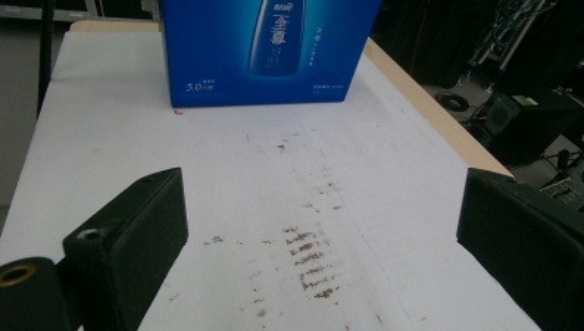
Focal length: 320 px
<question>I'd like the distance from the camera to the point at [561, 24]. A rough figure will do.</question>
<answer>1786 mm.</answer>
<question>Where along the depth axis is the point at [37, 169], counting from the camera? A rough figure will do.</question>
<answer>303 mm.</answer>
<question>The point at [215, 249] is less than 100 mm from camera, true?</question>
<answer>No.</answer>
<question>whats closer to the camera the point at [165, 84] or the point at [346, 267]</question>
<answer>The point at [346, 267].</answer>
